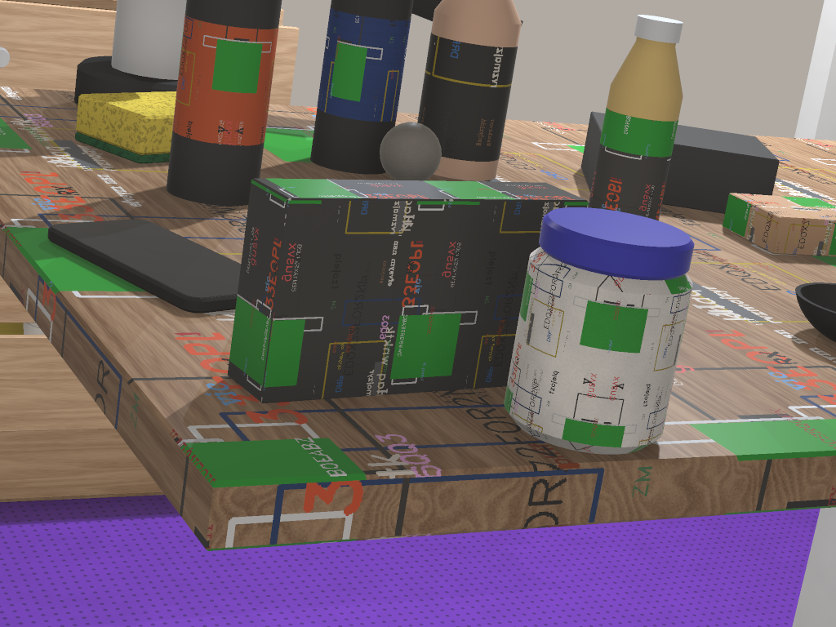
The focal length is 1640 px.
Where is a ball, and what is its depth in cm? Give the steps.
Position in the image: (410, 152)
Edges: (380, 151), (441, 151)
Size in the image = 441 − 380 = 61 px
Physical size ≈ 4.4 cm
Depth = focal length × physical size / size in the image = 1640 × 4.4 / 61 = 118.3 cm
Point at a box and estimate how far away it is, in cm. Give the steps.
Position in the image: (383, 285)
Edges: (406, 392), (409, 180)
Size in the image = √((409 − 406)² + (392 − 180)²) = 212 px
Physical size ≈ 9.8 cm
Depth = focal length × physical size / size in the image = 1640 × 9.8 / 212 = 75.8 cm
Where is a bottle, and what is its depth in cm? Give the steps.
Position in the image: (640, 122)
Edges: (606, 108), (677, 122)
Size in the image = √((677 − 606)² + (122 − 108)²) = 72 px
Physical size ≈ 4.7 cm
Depth = focal length × physical size / size in the image = 1640 × 4.7 / 72 = 107.1 cm
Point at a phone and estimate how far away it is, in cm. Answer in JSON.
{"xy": [155, 261], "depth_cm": 88.0}
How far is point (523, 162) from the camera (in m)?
1.357
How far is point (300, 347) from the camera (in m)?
0.721
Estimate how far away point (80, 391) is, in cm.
238.8
